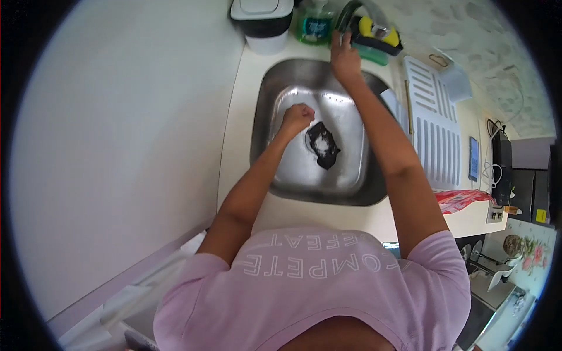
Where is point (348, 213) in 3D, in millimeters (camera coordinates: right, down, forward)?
(150, 66, 411)

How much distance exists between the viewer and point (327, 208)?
16.15 inches

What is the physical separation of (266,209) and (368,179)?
14.43 inches

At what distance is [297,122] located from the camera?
14.69 inches

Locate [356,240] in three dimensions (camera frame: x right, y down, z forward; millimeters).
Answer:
(95, 74, 220)

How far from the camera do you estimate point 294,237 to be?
0.243 metres

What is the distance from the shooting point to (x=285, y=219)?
41.0 centimetres

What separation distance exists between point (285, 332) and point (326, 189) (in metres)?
0.546

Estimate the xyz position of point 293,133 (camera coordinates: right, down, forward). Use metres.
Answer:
(0.017, -0.111, 0.372)

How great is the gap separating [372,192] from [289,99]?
1.401 ft

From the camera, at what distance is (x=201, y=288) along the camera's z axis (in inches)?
5.96

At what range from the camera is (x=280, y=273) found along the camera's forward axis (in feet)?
0.596

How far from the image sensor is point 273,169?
37.2cm

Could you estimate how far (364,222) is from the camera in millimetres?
410

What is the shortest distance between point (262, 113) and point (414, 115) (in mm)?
457

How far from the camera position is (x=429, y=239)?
0.530ft
